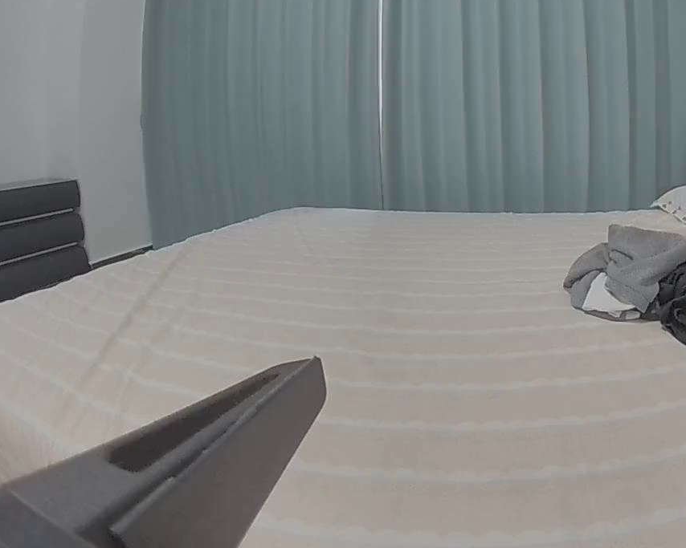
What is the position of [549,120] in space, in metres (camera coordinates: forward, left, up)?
(1.599, -0.889, 0.665)

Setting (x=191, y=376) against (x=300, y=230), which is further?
(x=300, y=230)

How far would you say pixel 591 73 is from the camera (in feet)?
4.75

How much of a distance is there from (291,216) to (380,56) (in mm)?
862

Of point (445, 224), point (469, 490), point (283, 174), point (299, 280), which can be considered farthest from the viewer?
point (283, 174)

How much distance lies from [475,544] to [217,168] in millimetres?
2381

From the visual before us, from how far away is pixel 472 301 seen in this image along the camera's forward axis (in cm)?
78.0

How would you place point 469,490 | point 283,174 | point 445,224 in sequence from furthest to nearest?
1. point 283,174
2. point 445,224
3. point 469,490

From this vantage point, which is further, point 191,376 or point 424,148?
point 424,148

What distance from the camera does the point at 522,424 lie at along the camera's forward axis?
0.44 metres

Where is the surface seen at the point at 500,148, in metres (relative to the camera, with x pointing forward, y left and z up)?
(1.734, -0.692, 0.555)

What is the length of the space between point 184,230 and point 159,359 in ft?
6.99

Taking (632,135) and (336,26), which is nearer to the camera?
(632,135)

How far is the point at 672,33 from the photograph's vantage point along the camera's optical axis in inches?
48.20

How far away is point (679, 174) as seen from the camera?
1437 millimetres

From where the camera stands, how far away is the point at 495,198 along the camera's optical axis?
1821mm

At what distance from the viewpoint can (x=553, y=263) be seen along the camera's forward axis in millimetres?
909

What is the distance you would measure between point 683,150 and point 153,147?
2.98 metres

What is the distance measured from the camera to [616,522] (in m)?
0.29

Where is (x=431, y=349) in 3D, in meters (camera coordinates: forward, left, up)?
(0.633, -0.127, -0.115)

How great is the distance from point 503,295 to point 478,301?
52mm

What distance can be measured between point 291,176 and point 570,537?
6.894 feet

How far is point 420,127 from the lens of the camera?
6.103 feet
